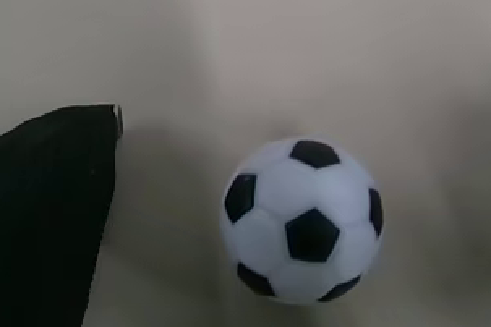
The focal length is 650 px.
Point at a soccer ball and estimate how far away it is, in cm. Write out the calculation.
Location: (302, 220)
Edge pixels: (302, 140), (302, 303)
Size in pixels = 303 - 140 = 163 px
Physical size ~ 2.1 cm
Distance from the camera = focal length * physical size / size in pixels = 650 * 2.1 / 163 = 8.4 cm
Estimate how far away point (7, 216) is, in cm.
6.5
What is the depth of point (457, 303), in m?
0.097
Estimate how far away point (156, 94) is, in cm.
10.7
